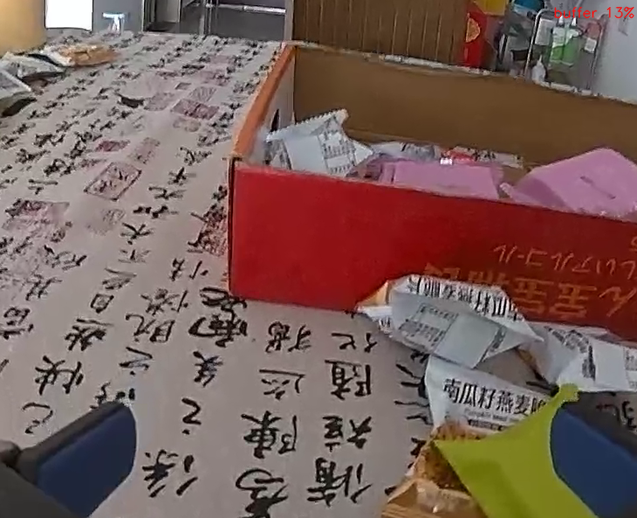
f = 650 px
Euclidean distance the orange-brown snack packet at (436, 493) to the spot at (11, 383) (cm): 16.6
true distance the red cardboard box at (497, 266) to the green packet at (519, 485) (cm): 12.0
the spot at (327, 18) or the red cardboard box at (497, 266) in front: red cardboard box at (497, 266)
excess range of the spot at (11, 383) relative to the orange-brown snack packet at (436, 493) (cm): 3.7
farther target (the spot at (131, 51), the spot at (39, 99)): spot at (131, 51)
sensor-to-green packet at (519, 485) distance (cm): 18.2
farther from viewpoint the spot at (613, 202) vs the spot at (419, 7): spot at (419, 7)
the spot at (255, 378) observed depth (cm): 25.9
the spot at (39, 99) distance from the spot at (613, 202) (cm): 44.7
